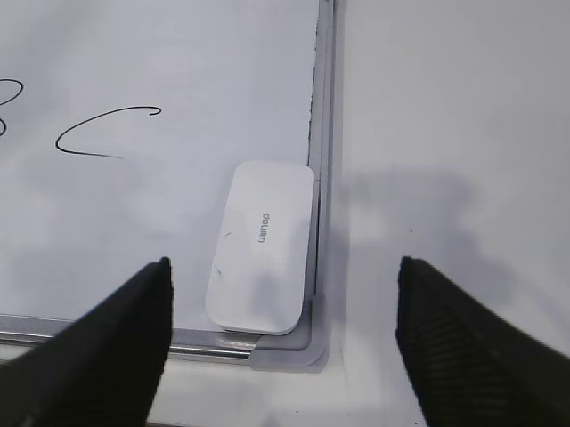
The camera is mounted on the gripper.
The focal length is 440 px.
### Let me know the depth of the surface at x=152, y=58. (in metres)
0.459

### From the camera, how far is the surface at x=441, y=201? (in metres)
0.366

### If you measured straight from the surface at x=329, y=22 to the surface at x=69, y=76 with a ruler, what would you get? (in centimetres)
28.1

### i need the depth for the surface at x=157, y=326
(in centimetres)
10.5

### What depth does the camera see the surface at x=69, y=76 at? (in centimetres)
44.4

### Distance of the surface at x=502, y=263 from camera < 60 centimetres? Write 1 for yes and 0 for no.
1

